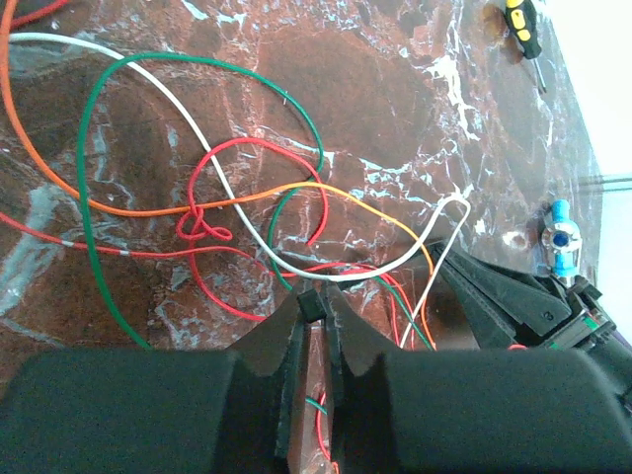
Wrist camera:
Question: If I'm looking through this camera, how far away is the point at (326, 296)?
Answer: 12.2cm.

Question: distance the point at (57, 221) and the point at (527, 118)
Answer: 47.6cm.

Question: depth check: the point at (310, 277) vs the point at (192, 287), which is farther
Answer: The point at (310, 277).

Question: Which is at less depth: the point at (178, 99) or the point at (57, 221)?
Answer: The point at (57, 221).

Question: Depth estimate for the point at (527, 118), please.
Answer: 44.2cm.

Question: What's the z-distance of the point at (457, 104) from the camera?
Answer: 31.2cm.

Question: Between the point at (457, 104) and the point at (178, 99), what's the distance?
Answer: 24.2cm.

